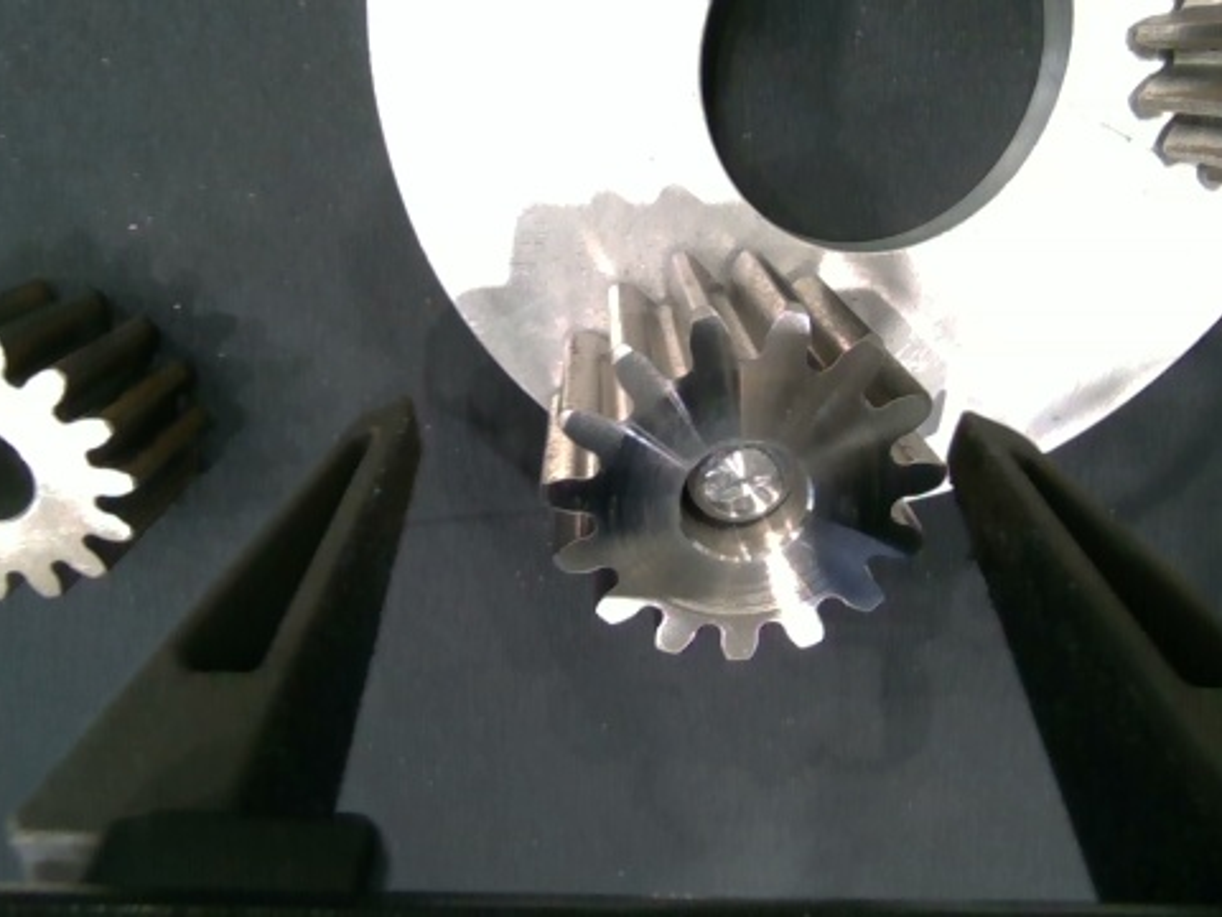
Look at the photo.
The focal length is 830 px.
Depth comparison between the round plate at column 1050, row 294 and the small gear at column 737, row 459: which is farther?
round plate
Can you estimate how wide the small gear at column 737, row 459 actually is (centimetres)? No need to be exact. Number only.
5
